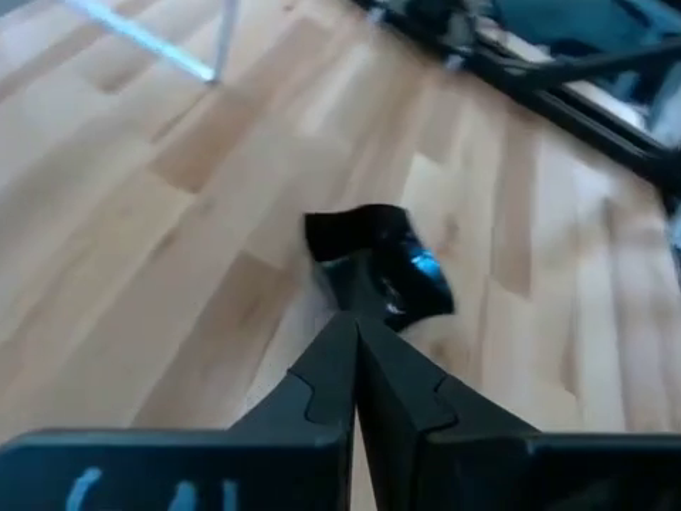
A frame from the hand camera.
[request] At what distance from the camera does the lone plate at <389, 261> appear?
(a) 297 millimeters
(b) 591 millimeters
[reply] (a) 297 millimeters
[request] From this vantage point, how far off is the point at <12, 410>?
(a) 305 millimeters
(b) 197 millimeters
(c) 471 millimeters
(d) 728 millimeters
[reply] (b) 197 millimeters
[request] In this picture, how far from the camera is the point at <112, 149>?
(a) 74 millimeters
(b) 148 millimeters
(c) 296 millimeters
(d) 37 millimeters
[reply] (c) 296 millimeters
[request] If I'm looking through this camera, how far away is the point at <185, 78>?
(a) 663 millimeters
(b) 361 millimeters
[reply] (b) 361 millimeters
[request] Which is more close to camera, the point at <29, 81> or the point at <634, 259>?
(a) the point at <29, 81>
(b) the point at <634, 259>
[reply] (a) the point at <29, 81>
